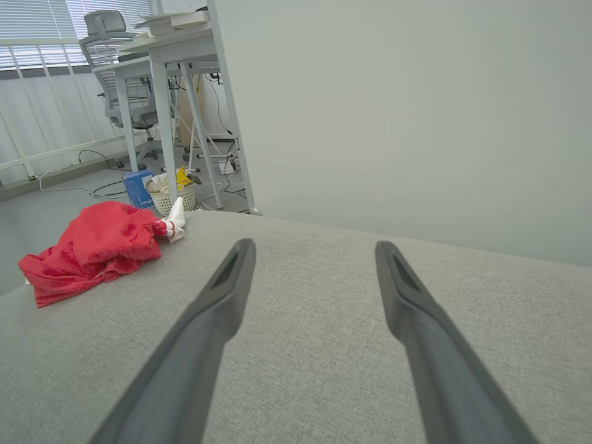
* **depth order the spot at pixel [488, 222] vs the spot at pixel [53, 268] - farther:** The spot at pixel [488, 222]
* **distance from camera to the spot at pixel [4, 143]:** 240.0cm
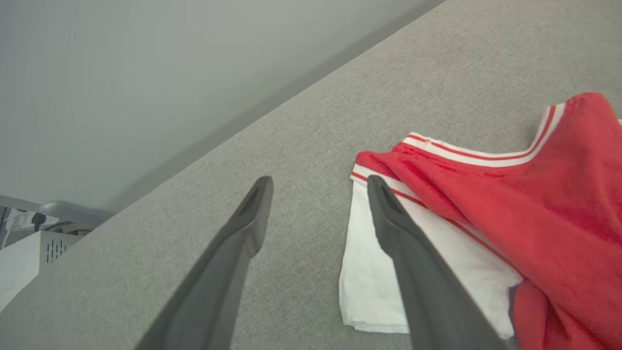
* **depth order the spot at pixel [453, 112] vs the spot at pixel [388, 248] - farther:** The spot at pixel [453, 112]
* **distance from camera to the spot at pixel [564, 18]:** 28.6cm
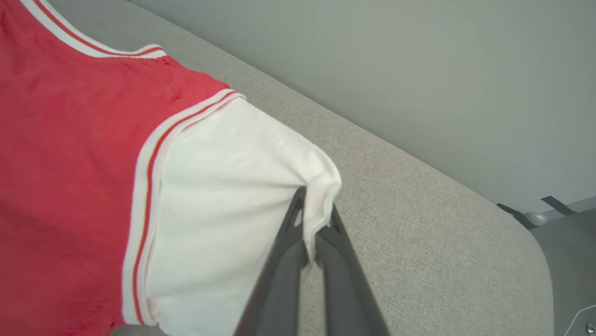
* **depth order the spot at pixel [496, 285] vs the spot at pixel [450, 94] - farther:** The spot at pixel [450, 94]
* **distance from camera to the spot at pixel [403, 79]:** 44.1cm
